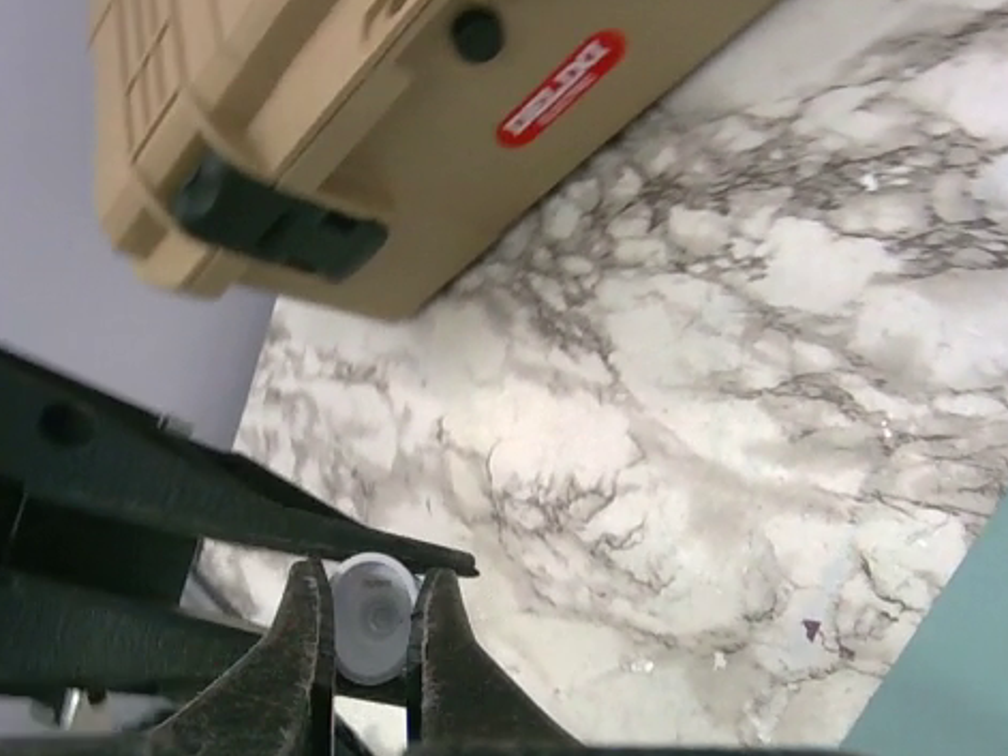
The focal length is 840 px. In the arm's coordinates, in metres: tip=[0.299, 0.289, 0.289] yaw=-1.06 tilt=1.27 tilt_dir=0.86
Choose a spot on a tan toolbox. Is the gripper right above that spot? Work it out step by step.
Tan toolbox: at (326, 129)
Spot straight below the gripper: (925, 638)
Offset right in the picture: about -0.154 m
Offset up in the picture: about 0.225 m
Picture right, in the arm's axes = (cos(yaw), sin(yaw)) = (cos(-1.06), sin(-1.06)) = (0.489, -0.872)
Picture up, in the arm's axes = (-sin(yaw), cos(yaw)) = (0.872, 0.489)
Move = offset right * picture right + offset up * picture up = -0.154 * (0.489, -0.872) + 0.225 * (0.872, 0.489) = (0.121, 0.244) m
Target = tip + move = (0.299, 0.289) + (0.121, 0.244) = (0.420, 0.533) m
Distance to move = sqrt(0.121^2 + 0.244^2) = 0.272 m
Lined up (within 0.02 m)? 0.272 >= 0.02, so no
